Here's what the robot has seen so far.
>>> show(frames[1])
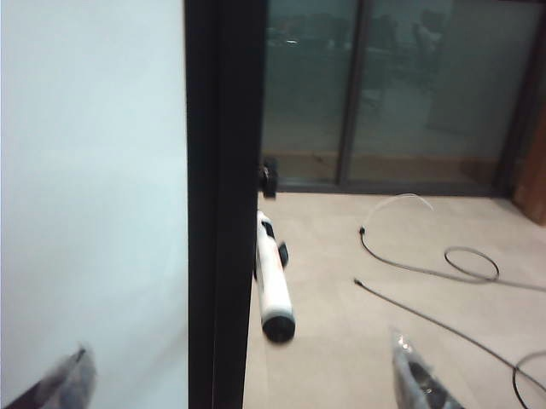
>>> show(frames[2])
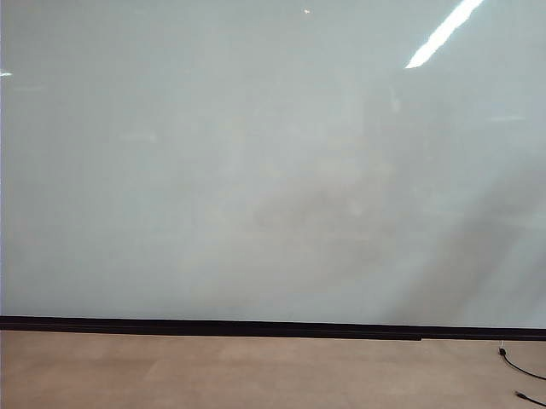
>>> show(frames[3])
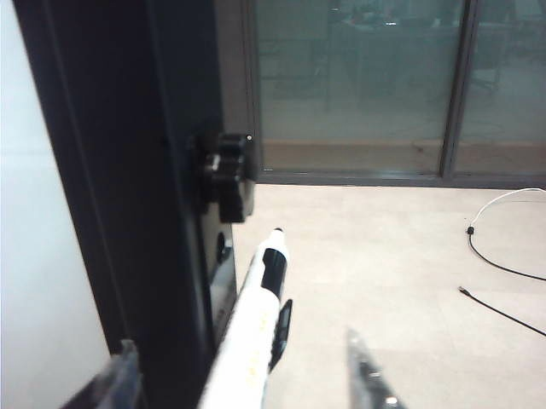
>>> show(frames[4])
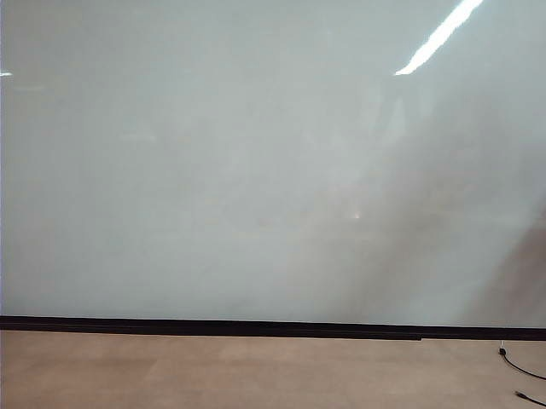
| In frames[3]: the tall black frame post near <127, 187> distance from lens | 0.08 m |
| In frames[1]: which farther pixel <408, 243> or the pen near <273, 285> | pixel <408, 243> |
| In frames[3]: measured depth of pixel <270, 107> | 2.07 m |
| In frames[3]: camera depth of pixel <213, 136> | 0.09 m |
